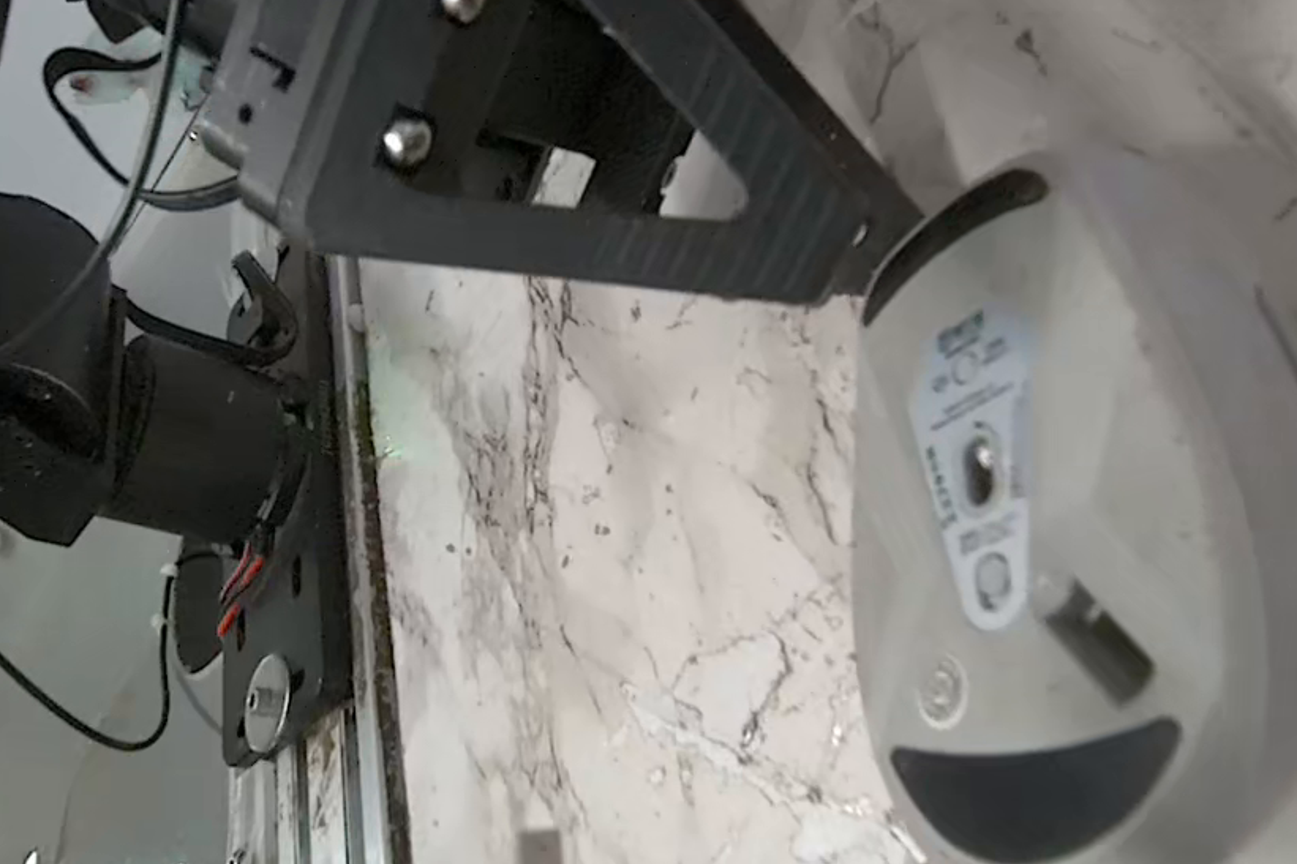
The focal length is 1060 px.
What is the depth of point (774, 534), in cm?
22.7
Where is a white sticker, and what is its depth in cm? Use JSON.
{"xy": [973, 392], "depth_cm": 15.7}
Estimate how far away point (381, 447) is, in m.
0.369
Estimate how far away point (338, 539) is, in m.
0.366
